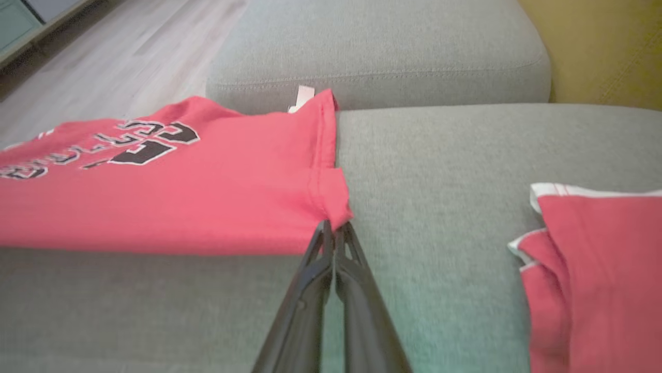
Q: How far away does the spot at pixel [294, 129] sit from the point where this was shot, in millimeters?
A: 237
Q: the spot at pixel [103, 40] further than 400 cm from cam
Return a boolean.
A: False
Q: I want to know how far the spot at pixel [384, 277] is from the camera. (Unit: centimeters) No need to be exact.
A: 15
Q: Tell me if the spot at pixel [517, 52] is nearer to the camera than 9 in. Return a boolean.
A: False
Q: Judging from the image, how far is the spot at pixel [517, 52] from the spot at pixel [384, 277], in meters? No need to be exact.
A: 0.39
